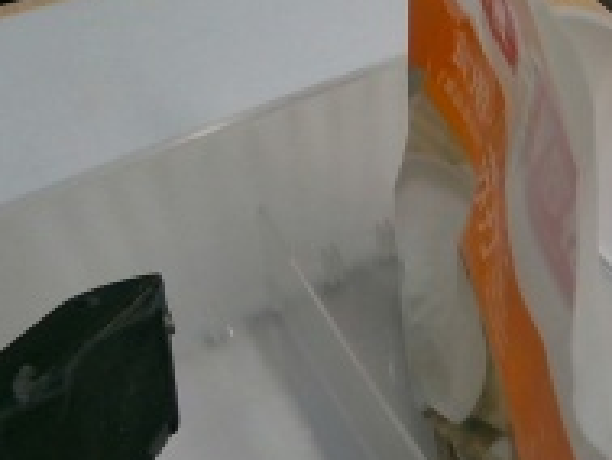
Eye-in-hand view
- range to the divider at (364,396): 20.7 cm
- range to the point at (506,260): 14.1 cm
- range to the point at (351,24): 39.6 cm
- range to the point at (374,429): 21.9 cm
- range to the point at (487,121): 17.5 cm
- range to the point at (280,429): 25.2 cm
